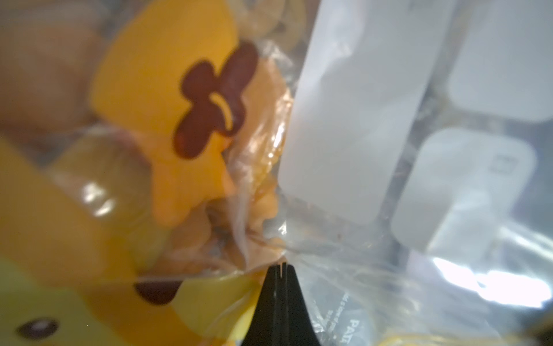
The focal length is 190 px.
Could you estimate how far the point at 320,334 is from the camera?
5.98 inches

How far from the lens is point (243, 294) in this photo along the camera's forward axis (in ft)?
0.320

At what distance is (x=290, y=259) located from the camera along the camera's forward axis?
0.126 meters

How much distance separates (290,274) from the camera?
8.5 centimetres

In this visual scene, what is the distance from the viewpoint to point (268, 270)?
0.088 m

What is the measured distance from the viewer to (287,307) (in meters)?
0.068

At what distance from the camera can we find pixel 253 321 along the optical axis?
62mm

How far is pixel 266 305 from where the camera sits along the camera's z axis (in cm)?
6.9
